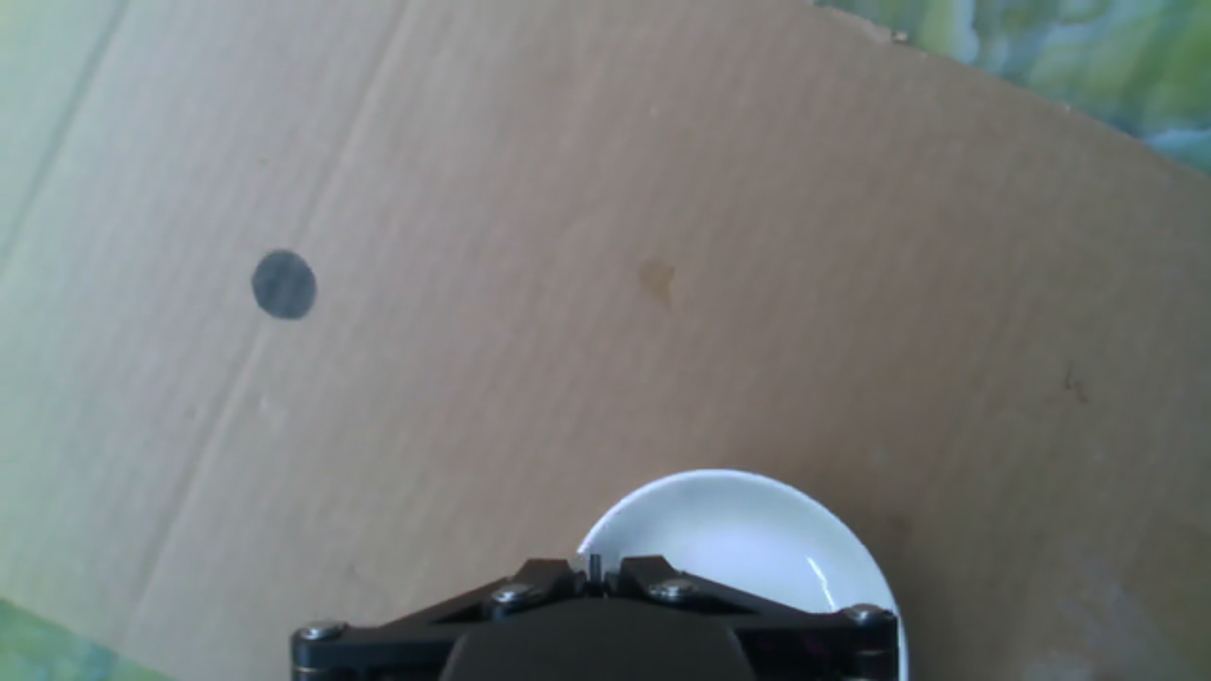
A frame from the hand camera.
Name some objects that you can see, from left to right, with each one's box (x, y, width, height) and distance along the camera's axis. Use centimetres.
brown cardboard sheet: [0, 0, 1211, 681]; 27.9 cm
dark gray round disc: [252, 250, 66, 70]; 28.0 cm
white bowl: [579, 471, 320, 144]; 24.9 cm

